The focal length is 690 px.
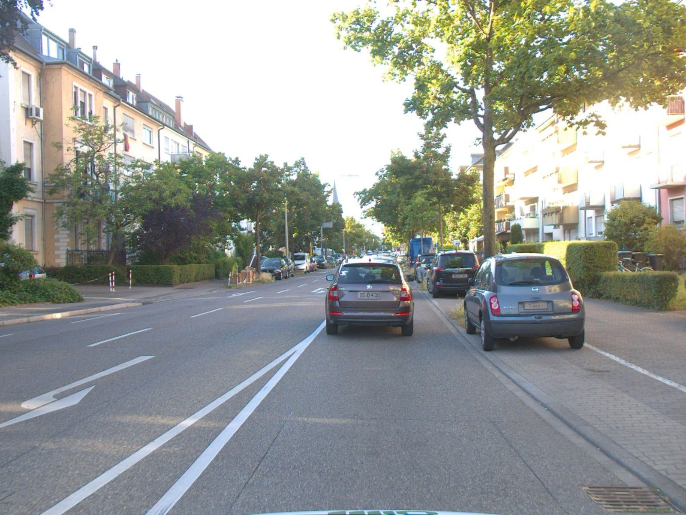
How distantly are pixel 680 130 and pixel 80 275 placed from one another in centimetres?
3164

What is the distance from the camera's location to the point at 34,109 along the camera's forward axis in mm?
36928

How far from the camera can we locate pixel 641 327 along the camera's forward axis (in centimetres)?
1364

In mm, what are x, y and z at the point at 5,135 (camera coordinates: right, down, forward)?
(-17260, -5913, 35425)

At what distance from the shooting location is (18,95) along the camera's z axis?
36285 mm

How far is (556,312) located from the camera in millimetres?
10947

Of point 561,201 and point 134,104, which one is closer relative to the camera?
point 561,201

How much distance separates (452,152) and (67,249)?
72.7 ft

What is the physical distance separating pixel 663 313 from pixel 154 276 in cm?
2810

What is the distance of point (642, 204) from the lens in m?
33.6

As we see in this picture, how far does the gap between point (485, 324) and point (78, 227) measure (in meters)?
34.2

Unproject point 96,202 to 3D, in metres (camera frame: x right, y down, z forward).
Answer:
(-13.59, -2.89, 38.19)

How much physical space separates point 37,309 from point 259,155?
77.4 feet

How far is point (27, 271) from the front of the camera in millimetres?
24967

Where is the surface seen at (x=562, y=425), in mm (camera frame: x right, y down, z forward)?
(2068, 1510, 6523)

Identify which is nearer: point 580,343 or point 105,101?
point 580,343

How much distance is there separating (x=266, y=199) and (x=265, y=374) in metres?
35.1

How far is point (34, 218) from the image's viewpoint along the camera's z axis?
1494 inches

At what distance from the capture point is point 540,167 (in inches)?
2429

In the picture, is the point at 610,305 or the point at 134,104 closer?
the point at 610,305

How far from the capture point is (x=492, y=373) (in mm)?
9349

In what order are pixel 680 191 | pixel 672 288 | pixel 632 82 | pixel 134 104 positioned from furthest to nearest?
pixel 134 104 → pixel 680 191 → pixel 672 288 → pixel 632 82

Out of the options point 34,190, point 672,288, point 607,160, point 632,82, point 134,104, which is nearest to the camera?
point 632,82
